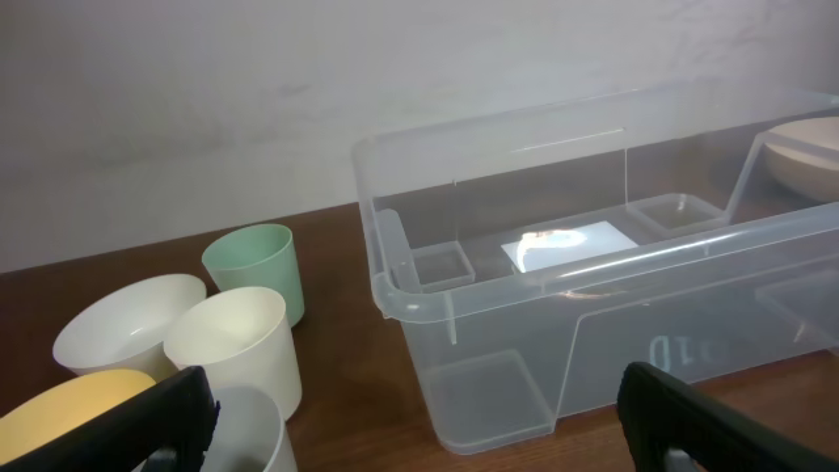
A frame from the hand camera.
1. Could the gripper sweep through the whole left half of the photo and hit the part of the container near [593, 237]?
no
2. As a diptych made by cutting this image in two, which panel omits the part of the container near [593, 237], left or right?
left
